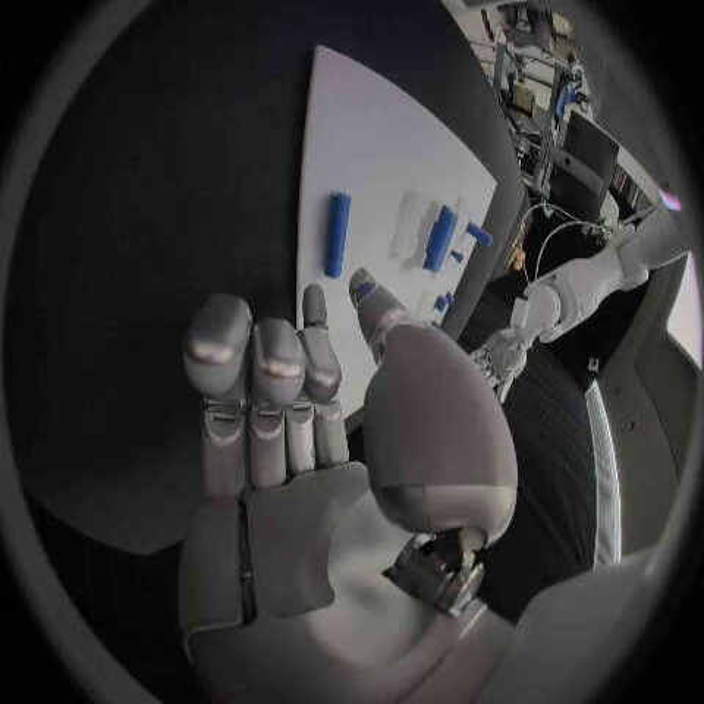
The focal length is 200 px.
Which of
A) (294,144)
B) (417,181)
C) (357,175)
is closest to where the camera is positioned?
(294,144)

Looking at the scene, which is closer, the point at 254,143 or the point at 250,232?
the point at 254,143

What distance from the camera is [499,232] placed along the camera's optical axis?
43.6cm

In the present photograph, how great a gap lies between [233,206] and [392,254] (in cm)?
15.7

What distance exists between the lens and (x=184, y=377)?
0.405 ft

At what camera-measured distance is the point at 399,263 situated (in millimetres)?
216

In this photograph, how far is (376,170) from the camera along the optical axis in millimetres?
131

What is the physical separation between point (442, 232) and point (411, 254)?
0.144 ft

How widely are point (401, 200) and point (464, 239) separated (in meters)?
0.20

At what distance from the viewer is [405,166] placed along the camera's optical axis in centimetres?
14.3

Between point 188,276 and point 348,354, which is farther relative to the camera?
point 348,354

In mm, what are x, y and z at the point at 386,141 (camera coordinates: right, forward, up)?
(29, 119, 130)

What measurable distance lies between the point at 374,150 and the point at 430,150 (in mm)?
75

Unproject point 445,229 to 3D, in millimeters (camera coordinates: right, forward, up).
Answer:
(104, 182, 104)

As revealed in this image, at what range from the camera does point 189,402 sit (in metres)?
0.14

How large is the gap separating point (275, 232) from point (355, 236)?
0.07 m

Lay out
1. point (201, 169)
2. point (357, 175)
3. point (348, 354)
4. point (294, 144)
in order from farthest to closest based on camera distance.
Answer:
1. point (348, 354)
2. point (357, 175)
3. point (294, 144)
4. point (201, 169)

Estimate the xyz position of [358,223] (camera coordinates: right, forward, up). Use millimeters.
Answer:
(8, 152, 84)

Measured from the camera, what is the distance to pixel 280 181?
10.0 centimetres

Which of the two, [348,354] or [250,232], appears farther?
[348,354]

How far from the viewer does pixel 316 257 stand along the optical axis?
14.3 centimetres

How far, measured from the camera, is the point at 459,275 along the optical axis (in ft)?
1.21

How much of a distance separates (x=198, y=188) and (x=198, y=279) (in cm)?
4.5
